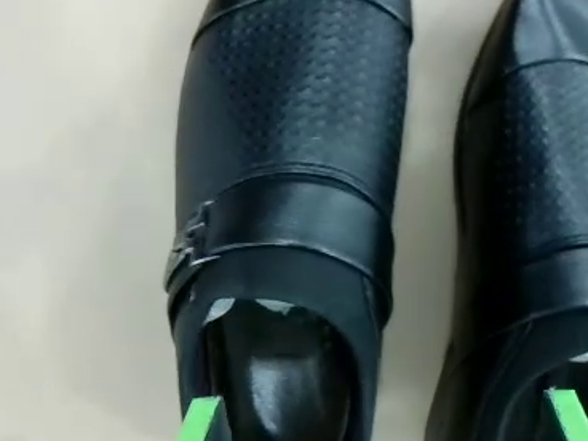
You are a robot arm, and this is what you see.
the spot at pixel (x=32, y=13) distance from lens (cm):
23.8
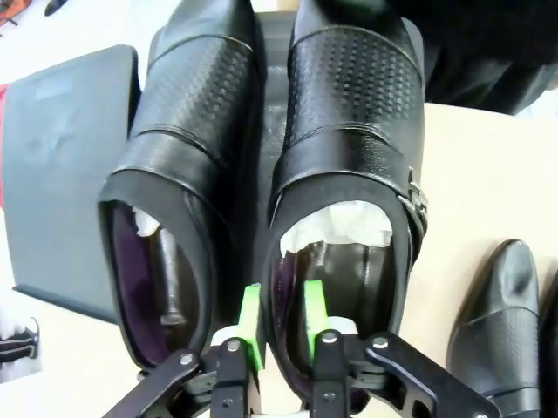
the glossy black shoe near (x=349, y=165) distance from lens (cm):
12.3
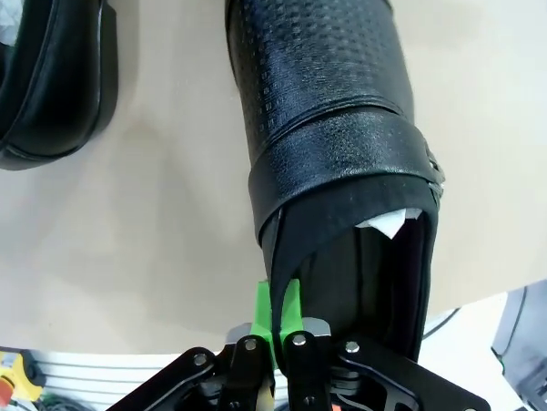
the held shoe near (x=328, y=131) distance from lens (cm):
10.1
